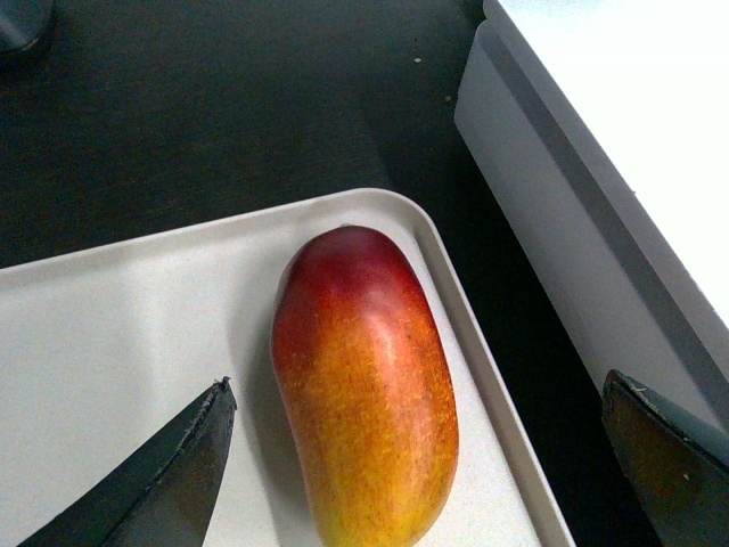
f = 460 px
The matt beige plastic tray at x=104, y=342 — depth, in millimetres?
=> That's 201 millimetres.
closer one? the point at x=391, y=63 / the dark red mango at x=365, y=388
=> The dark red mango at x=365, y=388 is closer.
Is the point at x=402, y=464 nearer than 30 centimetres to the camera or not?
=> Yes
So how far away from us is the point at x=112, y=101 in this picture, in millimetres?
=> Looks like 271 millimetres.
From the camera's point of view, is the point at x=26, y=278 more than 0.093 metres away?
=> Yes
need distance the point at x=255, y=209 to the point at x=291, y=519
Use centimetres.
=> The distance is about 14.6 centimetres.
